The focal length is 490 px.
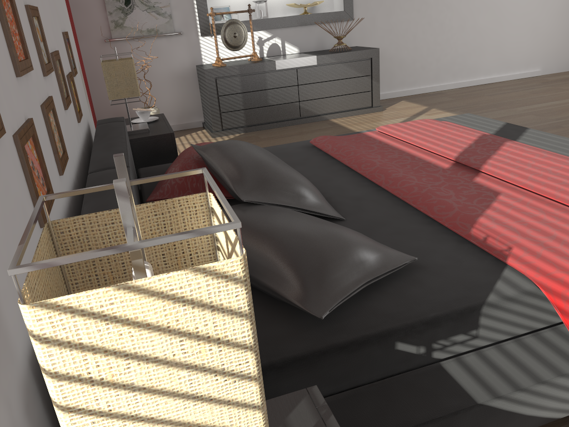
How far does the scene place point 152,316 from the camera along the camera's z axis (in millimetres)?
405

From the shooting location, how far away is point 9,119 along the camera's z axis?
0.97 meters

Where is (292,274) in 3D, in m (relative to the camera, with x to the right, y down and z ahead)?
(0.02, 0.16, 1.24)

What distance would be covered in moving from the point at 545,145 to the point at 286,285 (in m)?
1.78

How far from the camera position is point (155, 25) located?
4.55 metres

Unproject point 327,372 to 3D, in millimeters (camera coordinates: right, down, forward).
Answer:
(99, 367, 1135)

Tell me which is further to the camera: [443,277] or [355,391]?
[443,277]

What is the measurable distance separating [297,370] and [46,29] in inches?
58.9

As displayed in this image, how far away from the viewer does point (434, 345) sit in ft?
3.98

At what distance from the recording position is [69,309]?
0.38 metres

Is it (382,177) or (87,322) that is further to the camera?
(382,177)

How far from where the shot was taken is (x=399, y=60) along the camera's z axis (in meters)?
5.45

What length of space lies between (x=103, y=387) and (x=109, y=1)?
184 inches

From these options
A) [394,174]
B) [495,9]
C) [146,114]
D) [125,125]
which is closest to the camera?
[394,174]

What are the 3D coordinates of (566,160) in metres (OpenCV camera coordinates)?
(1.15, -0.22, 2.01)

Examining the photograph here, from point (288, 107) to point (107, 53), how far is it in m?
1.73

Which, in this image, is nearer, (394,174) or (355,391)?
(355,391)

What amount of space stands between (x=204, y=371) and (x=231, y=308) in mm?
66

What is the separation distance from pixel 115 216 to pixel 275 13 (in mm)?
5014

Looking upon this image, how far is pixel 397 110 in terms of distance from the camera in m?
4.93

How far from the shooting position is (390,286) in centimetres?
134

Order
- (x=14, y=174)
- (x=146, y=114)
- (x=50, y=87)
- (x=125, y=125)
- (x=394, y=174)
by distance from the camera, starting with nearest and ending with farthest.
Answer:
(x=14, y=174) < (x=50, y=87) < (x=394, y=174) < (x=125, y=125) < (x=146, y=114)

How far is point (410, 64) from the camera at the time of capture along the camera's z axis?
5.50 metres
